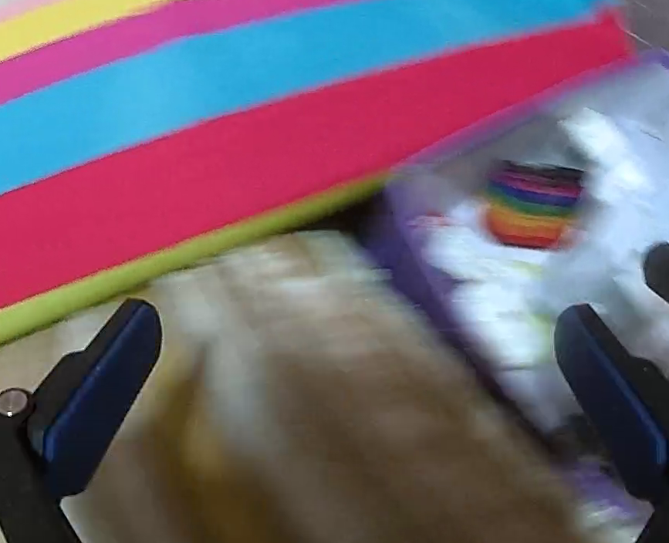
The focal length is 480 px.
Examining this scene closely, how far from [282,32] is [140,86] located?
9.1 centimetres

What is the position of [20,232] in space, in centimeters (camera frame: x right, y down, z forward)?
(-14.8, -1.0, 19.0)

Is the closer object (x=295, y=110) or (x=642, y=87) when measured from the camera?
(x=295, y=110)

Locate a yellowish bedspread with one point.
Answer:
(353,456)

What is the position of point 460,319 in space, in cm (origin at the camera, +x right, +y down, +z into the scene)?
(5.4, 2.2, 20.2)

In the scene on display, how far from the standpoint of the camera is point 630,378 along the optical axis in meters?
0.078

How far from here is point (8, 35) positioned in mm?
235

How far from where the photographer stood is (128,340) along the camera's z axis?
100 mm

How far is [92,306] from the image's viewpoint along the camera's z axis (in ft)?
0.615

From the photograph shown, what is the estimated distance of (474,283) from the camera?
253 mm

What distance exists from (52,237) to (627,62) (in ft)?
1.331

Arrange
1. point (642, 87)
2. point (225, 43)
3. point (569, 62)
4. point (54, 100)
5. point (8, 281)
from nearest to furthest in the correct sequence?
point (8, 281) → point (54, 100) → point (225, 43) → point (569, 62) → point (642, 87)

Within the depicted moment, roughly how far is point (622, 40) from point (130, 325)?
402mm

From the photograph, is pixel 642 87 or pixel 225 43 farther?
pixel 642 87

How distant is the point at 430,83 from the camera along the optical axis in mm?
254

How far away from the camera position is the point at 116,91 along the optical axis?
0.227 metres

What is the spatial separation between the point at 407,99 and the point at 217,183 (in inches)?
4.48

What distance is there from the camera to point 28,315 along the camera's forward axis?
178mm
